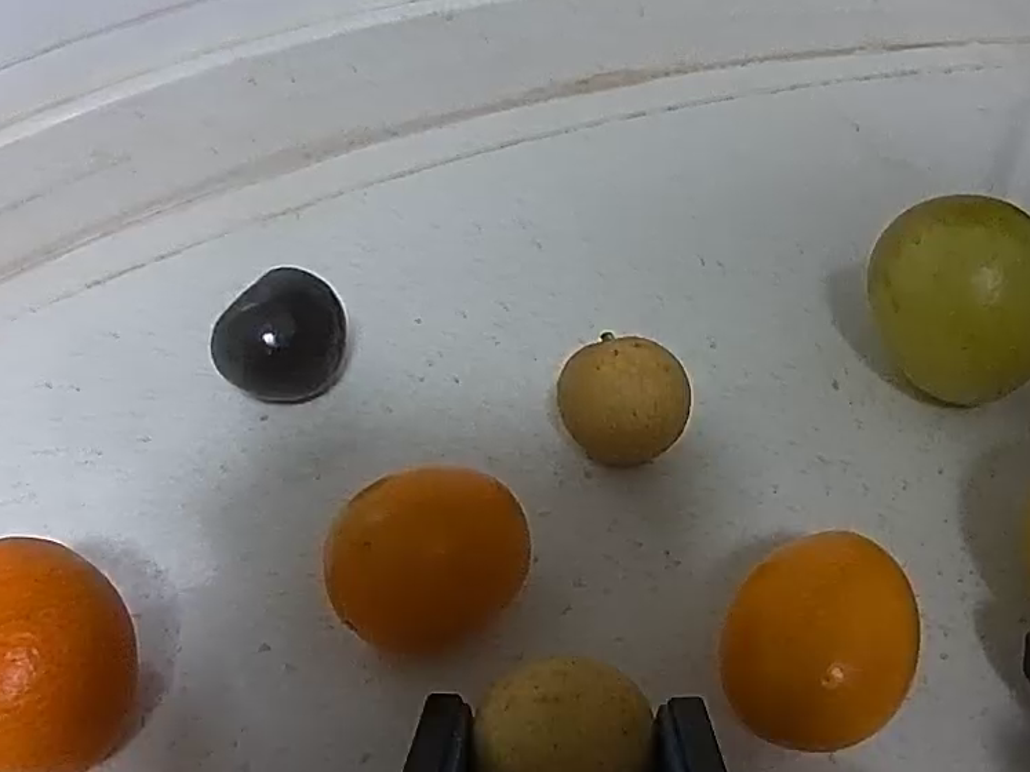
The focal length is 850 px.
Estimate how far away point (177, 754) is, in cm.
12.9
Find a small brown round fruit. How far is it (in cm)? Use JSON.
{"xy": [622, 394], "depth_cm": 15.8}
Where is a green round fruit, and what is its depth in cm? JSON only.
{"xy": [967, 276], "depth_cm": 16.1}
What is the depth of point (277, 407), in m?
0.182
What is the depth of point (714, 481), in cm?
17.2
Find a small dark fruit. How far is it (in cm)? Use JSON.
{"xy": [277, 343], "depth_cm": 16.8}
